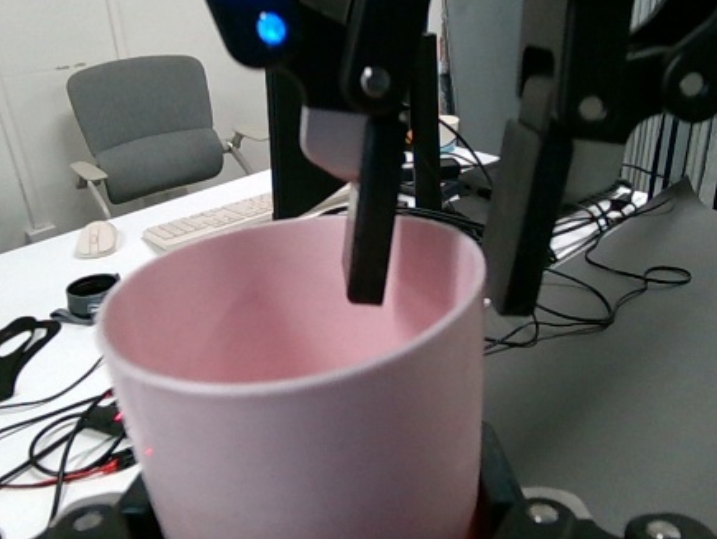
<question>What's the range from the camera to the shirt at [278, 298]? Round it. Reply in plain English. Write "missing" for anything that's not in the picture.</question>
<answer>missing</answer>
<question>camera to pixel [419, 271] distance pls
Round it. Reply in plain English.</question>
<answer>That's 5 inches.</answer>
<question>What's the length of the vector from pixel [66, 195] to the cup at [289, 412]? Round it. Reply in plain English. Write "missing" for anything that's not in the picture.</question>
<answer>Somewhere around 93 inches.</answer>
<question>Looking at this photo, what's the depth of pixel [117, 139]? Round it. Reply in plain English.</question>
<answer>Close to 80 inches.</answer>
